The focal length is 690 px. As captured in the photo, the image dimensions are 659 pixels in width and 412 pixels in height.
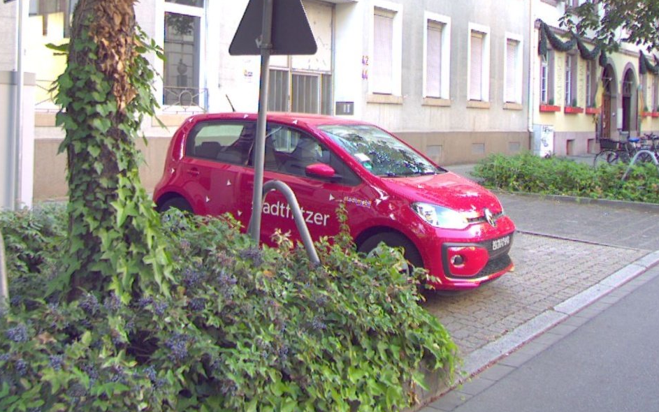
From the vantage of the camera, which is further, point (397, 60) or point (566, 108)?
point (566, 108)

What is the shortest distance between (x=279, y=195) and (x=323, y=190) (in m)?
0.45

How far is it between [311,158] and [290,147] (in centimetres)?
62

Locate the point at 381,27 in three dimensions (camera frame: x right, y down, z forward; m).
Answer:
(1.20, -3.97, 16.04)

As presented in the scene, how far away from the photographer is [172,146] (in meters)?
7.09

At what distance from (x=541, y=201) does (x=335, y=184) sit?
736 centimetres

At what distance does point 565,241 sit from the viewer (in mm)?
8990

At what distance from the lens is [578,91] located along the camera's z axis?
88.7 ft

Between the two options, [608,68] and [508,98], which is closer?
[508,98]

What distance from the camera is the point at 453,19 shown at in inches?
725

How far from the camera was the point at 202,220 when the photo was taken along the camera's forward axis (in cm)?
677

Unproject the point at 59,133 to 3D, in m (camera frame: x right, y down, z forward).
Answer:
(-3.78, -0.95, 9.30)

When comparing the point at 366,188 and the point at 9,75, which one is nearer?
the point at 366,188

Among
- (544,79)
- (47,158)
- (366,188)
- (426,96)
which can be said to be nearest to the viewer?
(366,188)

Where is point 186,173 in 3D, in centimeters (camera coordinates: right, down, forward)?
(-144, -31, 690)

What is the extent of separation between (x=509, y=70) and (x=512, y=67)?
74cm

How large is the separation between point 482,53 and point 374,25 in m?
5.99

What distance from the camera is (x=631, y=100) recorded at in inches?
1353

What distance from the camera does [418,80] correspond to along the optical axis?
17.2 meters

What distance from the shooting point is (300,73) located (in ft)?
47.6

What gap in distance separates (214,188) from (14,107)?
30322 millimetres

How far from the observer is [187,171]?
6899mm

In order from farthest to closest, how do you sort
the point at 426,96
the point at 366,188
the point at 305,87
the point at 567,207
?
1. the point at 426,96
2. the point at 305,87
3. the point at 567,207
4. the point at 366,188
